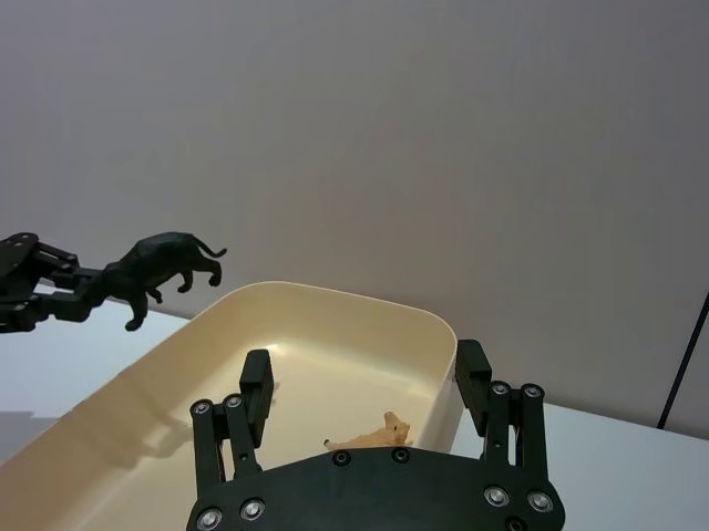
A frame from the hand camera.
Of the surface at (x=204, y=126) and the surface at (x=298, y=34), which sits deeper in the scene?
the surface at (x=204, y=126)
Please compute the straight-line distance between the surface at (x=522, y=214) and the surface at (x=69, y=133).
49.1 centimeters
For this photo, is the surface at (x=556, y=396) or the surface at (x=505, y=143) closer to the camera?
the surface at (x=505, y=143)
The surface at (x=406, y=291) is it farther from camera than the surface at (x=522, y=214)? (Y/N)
Y
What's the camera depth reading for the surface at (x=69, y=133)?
49.0 centimeters
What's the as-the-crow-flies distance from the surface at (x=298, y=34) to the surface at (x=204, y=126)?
13.4 centimeters
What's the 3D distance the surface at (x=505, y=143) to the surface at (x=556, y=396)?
23.7 centimeters
